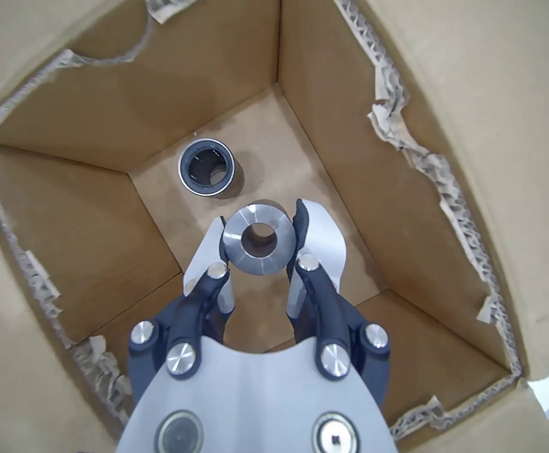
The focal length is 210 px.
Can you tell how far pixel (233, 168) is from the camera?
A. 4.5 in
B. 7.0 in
B.

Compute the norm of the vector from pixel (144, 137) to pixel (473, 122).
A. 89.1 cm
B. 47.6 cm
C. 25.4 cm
C.

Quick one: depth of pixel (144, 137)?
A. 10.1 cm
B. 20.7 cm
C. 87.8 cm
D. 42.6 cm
B.

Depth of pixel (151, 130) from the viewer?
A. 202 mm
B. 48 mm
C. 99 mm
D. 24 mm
A.

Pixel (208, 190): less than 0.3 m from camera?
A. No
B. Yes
B.

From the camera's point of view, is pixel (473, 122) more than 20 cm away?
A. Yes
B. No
B.

